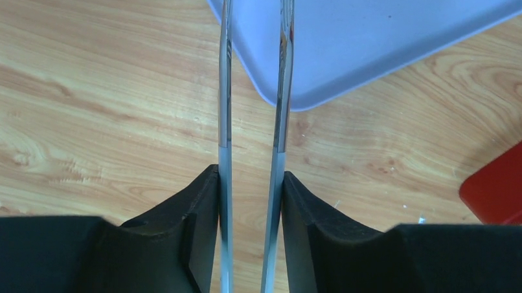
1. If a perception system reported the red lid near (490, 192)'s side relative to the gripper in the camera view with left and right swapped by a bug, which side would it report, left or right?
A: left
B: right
A
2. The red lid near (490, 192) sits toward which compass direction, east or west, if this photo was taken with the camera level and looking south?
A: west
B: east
A
